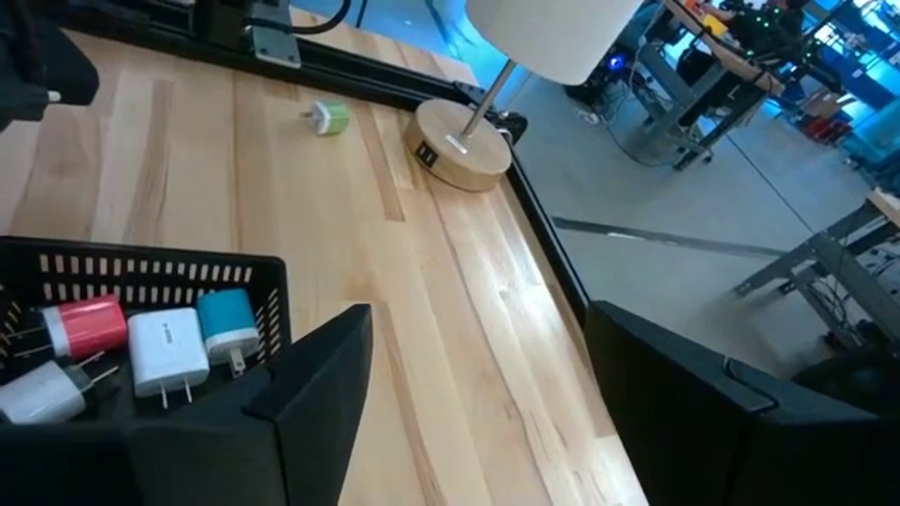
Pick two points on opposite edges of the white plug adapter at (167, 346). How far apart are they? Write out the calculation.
True span ≈ 4.9 cm
Edges: (162, 310), (173, 390)
Apparent span = √((173 − 162)² + (390 − 310)²) = 81 px
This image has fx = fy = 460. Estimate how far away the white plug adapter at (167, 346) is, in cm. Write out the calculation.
Depth = focal length × true span / apparent span = 460 × 4.9 / 81 = 27.8 cm
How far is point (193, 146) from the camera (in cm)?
41.4
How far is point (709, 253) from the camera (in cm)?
285.4
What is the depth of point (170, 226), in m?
0.357
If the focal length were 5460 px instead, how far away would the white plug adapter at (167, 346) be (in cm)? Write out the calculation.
Depth = focal length × true span / apparent span = 5460 × 4.9 / 81 = 330.3 cm
